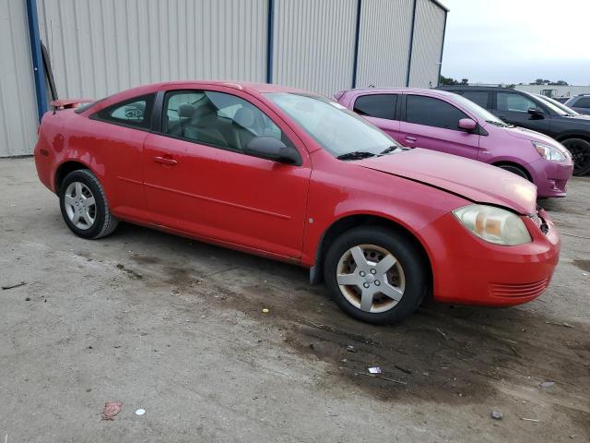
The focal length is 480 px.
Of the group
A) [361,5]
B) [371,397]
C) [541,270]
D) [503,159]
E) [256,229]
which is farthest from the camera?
[361,5]

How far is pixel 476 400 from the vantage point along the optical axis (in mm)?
2623

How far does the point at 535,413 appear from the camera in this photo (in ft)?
8.34

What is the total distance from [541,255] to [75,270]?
3.49m

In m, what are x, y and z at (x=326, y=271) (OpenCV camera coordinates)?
(0.23, 0.36, 3.47)

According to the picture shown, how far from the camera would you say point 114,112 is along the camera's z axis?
14.4 feet

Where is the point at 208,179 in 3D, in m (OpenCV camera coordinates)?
(-0.68, -0.33, 3.82)

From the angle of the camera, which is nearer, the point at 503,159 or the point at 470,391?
the point at 470,391

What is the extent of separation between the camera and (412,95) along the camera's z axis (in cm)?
751

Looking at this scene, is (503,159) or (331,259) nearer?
(331,259)

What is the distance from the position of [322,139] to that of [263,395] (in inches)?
76.0

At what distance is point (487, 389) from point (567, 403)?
1.35ft

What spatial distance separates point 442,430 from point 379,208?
1.39 metres

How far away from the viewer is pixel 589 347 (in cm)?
326

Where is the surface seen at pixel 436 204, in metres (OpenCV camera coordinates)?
(0.89, -0.11, 3.05)

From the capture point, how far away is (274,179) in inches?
139

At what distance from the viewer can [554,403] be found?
103 inches

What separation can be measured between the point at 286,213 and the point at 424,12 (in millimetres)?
24580

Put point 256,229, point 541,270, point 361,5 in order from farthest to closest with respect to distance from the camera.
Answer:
point 361,5 > point 256,229 > point 541,270

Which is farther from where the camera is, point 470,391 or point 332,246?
point 332,246

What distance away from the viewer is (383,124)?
24.6 ft

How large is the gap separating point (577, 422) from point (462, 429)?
64 centimetres

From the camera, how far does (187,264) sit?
4.26m
